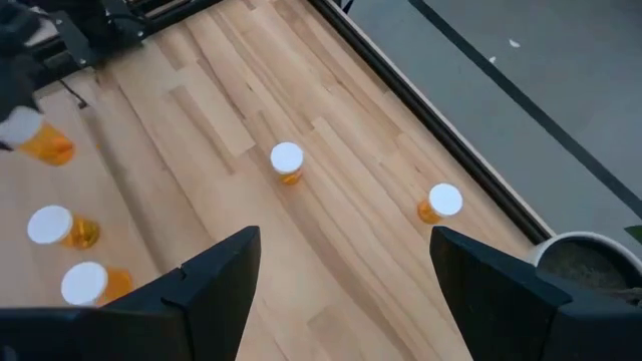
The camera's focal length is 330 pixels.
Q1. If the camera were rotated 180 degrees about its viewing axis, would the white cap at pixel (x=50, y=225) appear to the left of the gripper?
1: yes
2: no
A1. 2

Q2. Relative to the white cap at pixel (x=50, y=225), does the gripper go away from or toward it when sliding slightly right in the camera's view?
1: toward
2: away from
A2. 2

